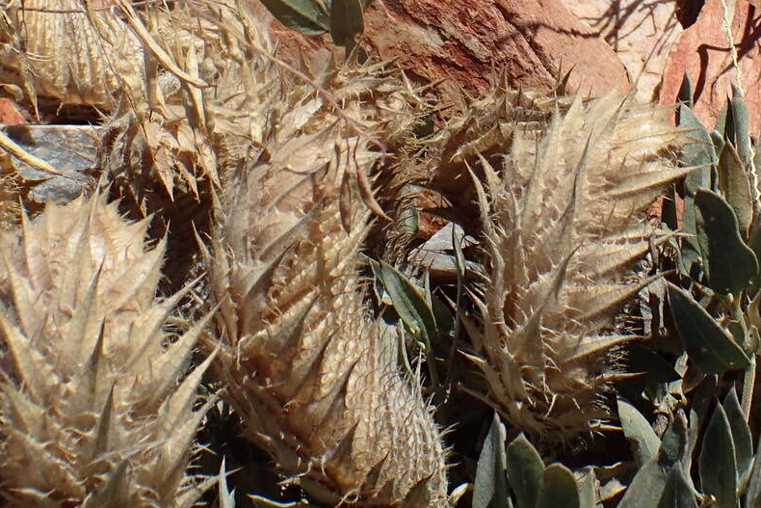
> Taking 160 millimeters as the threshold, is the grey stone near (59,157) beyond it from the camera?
Yes.
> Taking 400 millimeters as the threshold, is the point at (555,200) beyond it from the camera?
No.
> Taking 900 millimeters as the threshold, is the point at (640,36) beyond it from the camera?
No.
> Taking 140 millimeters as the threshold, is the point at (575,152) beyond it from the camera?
Yes.
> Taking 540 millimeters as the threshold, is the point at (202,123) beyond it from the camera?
No.
